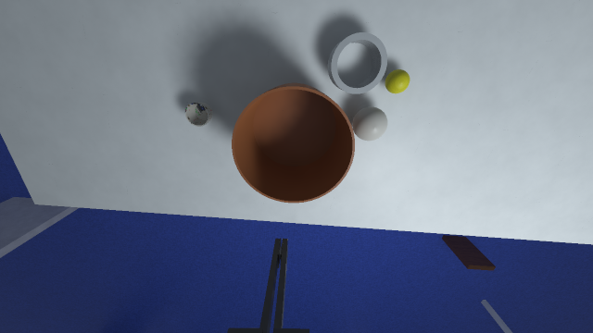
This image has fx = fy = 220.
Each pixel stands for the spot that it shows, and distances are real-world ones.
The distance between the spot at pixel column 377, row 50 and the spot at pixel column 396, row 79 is 6.1 centimetres.
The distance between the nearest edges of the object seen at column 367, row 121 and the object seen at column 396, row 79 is 3.6 centimetres.
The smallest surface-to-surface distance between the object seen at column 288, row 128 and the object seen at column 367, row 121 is 2.4 centimetres.
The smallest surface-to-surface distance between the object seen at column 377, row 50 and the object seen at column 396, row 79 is 1.7 centimetres.
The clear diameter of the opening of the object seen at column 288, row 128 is 18.3 centimetres.
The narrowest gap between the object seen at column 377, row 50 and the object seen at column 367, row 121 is 3.1 centimetres.
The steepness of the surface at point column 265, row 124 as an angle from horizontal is 0 degrees.
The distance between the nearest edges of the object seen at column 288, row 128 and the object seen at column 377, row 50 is 2.6 centimetres.
